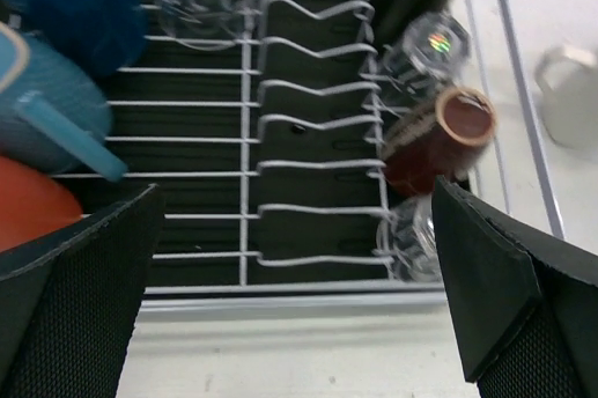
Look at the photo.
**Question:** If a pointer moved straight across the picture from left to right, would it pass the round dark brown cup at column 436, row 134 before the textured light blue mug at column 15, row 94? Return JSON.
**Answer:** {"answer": "no"}

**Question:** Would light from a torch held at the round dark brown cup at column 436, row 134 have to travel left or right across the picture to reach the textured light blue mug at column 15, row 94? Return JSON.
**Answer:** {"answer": "left"}

